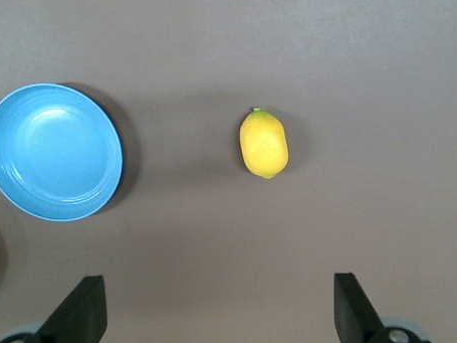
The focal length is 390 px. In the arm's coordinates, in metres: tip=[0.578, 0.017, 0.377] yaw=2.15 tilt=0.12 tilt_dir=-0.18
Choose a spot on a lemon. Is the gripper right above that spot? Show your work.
Lemon: pixel (262, 140)
Spot straight below the gripper: (257, 132)
Error right in the picture ≈ 0.008 m
Error up in the picture ≈ -0.009 m
Picture right, in the arm's axes = (cos(yaw), sin(yaw)) = (cos(2.15), sin(2.15)) = (-0.547, 0.837)
Picture up, in the arm's axes = (-sin(yaw), cos(yaw)) = (-0.837, -0.547)
Move = error right * picture right + error up * picture up = 0.008 * (-0.547, 0.837) + (-0.009) * (-0.837, -0.547) = (0.003, 0.012) m
Target = tip + move = (0.578, 0.017) + (0.003, 0.012) = (0.581, 0.029) m
Distance to move = sqrt(0.003^2 + 0.012^2) = 0.012 m
Lined up (within 0.02 m)? 0.012 < 0.02, so yes
